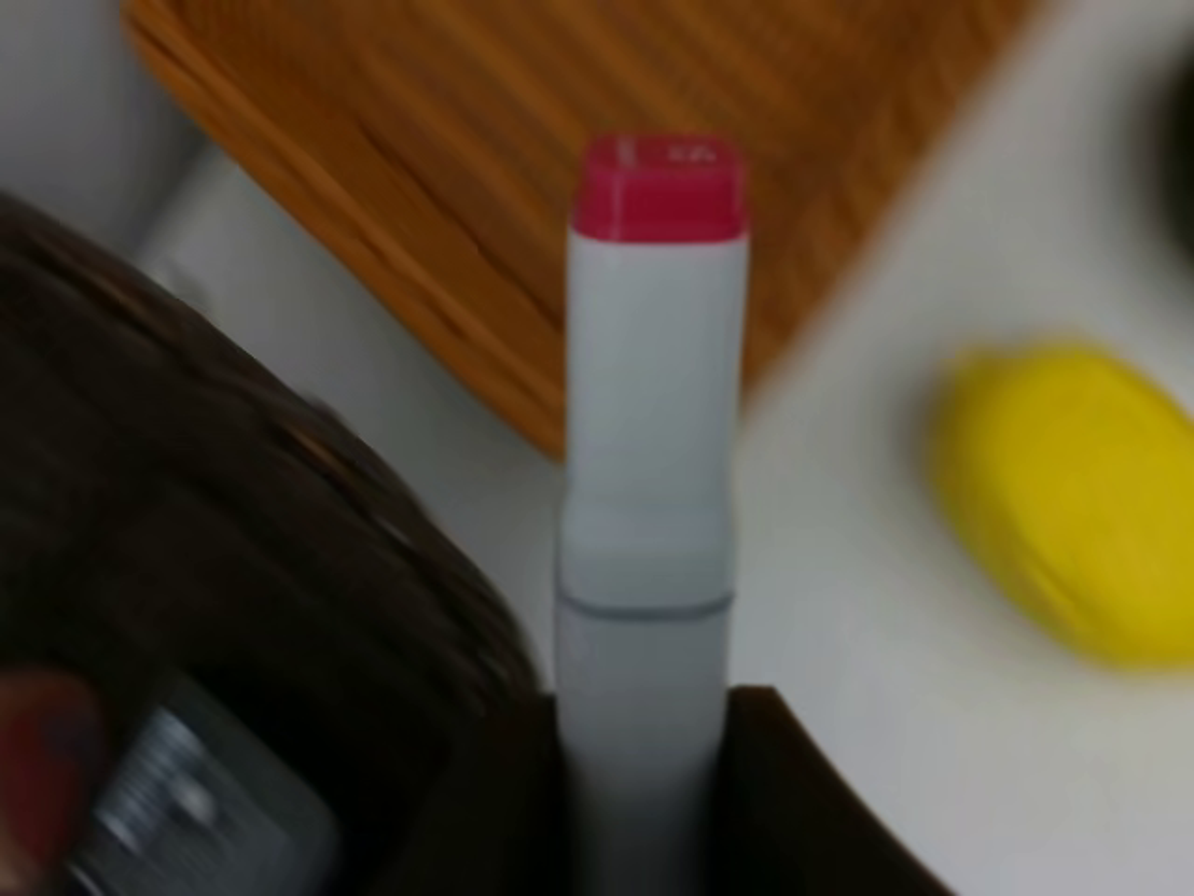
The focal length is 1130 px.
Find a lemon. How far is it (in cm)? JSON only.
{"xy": [1058, 452], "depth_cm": 26.5}
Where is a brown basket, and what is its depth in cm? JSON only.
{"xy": [200, 527], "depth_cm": 32.7}
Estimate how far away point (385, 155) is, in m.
0.319
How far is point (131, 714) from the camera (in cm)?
32.3
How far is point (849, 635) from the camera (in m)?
0.308
